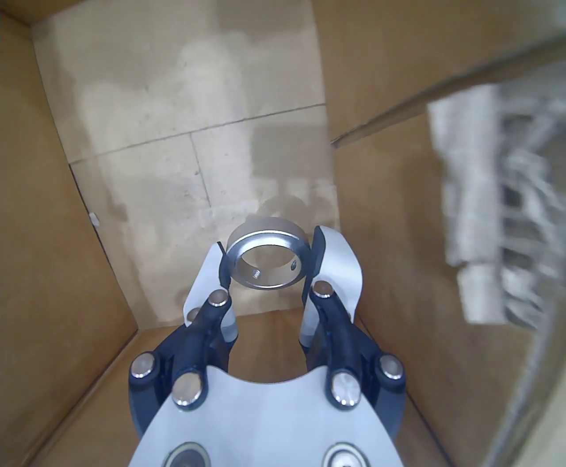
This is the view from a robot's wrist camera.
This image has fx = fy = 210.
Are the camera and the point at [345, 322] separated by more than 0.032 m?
Yes
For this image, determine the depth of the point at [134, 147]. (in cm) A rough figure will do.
Maybe 17 cm.
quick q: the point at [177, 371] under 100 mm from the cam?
Yes
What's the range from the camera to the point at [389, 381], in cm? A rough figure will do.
Close to 6 cm.
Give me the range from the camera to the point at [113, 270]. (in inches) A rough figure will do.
Depth: 8 in.
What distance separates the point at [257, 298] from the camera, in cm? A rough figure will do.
Roughly 22 cm.
